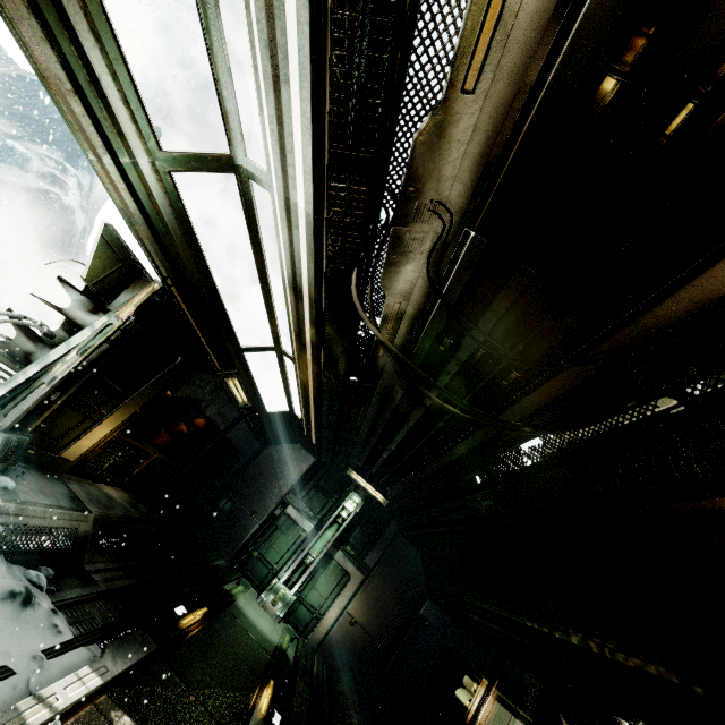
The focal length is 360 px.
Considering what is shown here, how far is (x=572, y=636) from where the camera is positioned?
187 inches

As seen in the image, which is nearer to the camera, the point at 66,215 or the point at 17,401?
the point at 17,401

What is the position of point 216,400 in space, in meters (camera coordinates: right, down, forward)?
(-3.17, 0.83, 7.90)

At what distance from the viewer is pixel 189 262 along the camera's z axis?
441 centimetres

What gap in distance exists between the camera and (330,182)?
2.88 m

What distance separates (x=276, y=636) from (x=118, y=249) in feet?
30.6

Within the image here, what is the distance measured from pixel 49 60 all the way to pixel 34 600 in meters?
4.56

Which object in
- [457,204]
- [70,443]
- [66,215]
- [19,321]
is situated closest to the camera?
[457,204]

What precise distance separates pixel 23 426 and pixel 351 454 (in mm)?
8535

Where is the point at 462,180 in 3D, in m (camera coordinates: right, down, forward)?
(0.76, -1.38, 2.75)

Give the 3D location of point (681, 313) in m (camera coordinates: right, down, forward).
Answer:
(2.10, -0.32, 2.38)

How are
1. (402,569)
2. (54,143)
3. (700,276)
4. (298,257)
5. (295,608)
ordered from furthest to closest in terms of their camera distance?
1. (54,143)
2. (402,569)
3. (295,608)
4. (298,257)
5. (700,276)

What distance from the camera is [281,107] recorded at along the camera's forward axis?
2.55 metres

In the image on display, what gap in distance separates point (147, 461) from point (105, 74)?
21.5 ft

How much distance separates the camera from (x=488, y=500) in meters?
5.48

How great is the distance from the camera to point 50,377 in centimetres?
411

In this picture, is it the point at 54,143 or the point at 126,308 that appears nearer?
the point at 126,308

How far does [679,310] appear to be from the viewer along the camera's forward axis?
238 centimetres

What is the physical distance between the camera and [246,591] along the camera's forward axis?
33.1 feet

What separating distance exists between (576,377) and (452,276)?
5.06 ft

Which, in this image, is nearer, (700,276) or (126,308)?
(700,276)

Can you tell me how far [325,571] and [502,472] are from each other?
27.9ft

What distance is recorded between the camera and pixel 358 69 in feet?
7.13
